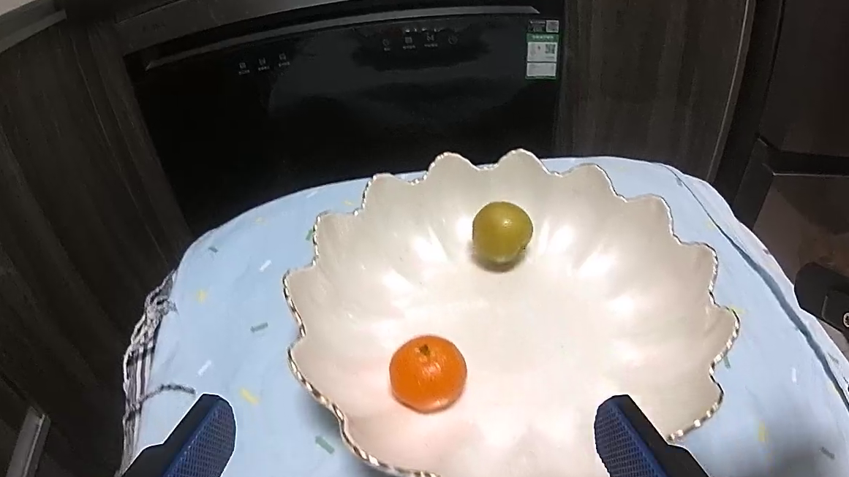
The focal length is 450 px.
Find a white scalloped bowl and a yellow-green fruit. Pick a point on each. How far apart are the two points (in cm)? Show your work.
White scalloped bowl: at (608, 307), depth ≈ 31.3 cm
Yellow-green fruit: at (502, 228), depth ≈ 32.6 cm
Offset in the image plane ≈ 9.9 cm
Depth offset = 32.6 − 31.3 = 1.3 cm
Total distance = √(offset in the image plane² + depth offset²) = √(9.9² + 1.3²) = 10.0 cm
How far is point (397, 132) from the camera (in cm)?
59.9
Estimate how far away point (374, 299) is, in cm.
32.3
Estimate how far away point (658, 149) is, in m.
0.63
